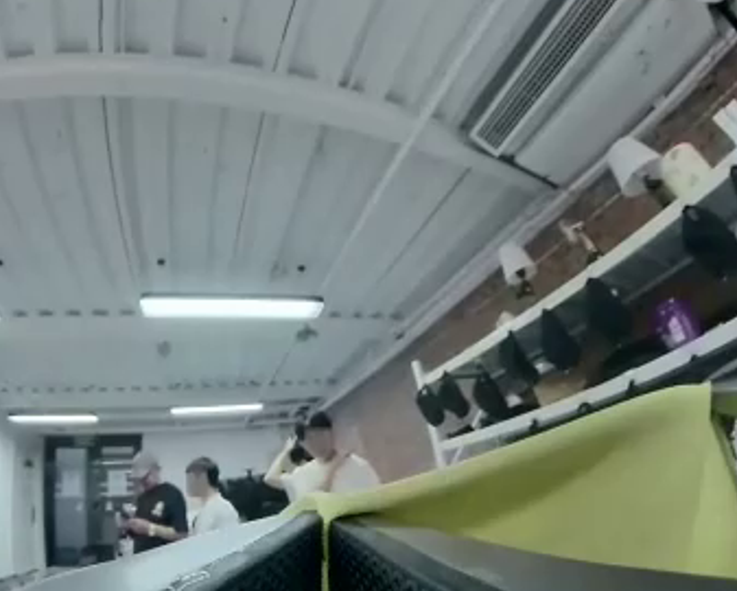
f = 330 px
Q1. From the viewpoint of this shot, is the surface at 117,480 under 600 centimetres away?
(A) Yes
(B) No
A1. (A)

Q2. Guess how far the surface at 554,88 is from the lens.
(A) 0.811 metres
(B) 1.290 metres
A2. (B)

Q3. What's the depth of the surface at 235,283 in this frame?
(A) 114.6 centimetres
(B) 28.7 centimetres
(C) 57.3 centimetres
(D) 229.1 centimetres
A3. (D)

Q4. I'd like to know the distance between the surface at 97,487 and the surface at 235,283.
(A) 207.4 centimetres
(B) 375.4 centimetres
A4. (B)

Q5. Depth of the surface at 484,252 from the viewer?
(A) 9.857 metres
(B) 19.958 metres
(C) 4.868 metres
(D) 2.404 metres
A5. (D)

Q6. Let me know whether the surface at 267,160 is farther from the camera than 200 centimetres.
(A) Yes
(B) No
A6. (B)

